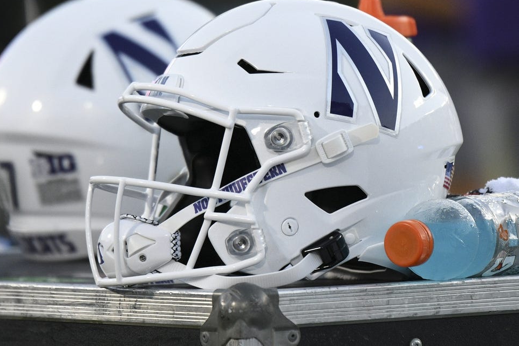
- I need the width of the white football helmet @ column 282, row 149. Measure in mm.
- Roughly 233 millimeters
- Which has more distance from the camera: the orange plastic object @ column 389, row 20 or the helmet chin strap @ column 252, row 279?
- The orange plastic object
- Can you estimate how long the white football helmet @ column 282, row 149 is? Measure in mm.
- Roughly 331 millimeters
